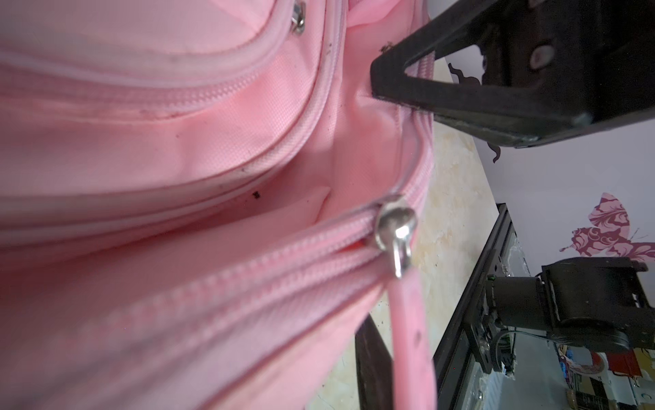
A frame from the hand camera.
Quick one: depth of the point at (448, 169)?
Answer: 386 millimetres
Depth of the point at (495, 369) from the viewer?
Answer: 293 millimetres
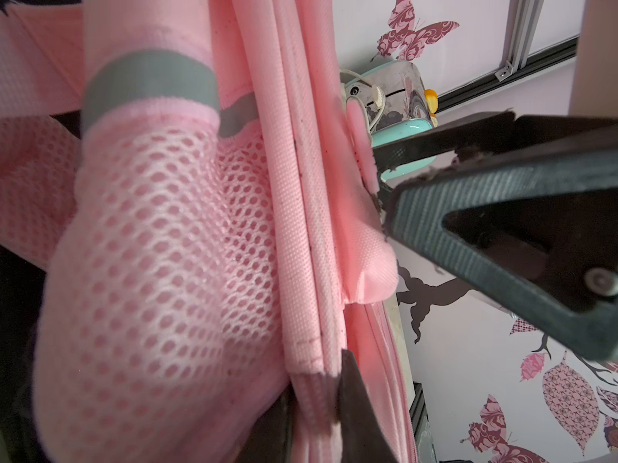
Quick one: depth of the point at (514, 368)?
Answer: 604 millimetres
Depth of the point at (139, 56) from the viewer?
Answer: 55 millimetres
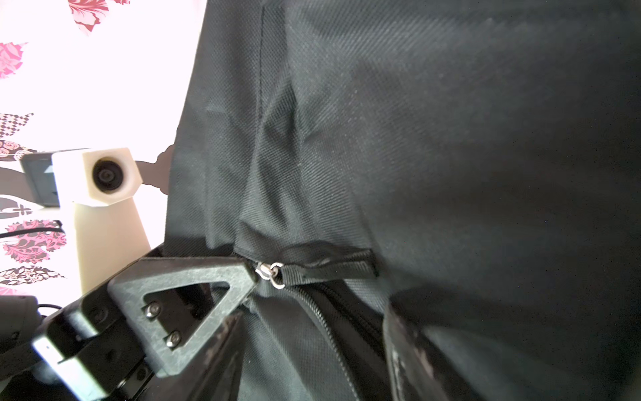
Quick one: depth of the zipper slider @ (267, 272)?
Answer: 119 millimetres
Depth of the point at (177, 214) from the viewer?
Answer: 145 millimetres
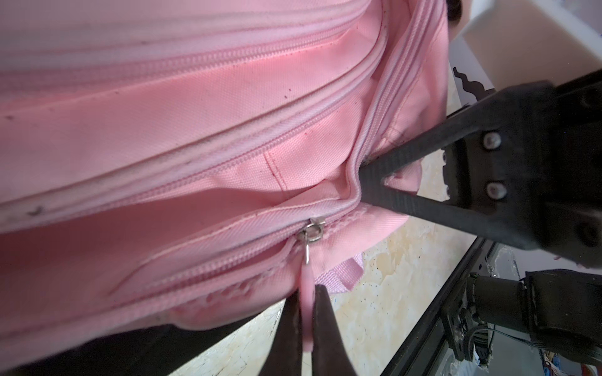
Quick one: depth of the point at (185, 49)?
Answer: 65 millimetres
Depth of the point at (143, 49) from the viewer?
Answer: 60 millimetres
